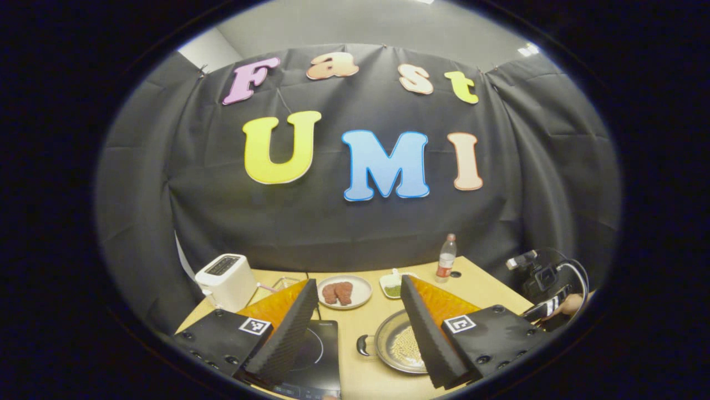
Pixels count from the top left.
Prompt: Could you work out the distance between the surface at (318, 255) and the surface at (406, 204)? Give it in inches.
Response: 18.7in

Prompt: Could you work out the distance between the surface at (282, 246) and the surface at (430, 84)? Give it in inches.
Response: 49.0in

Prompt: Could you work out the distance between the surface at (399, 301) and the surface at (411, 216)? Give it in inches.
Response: 16.6in

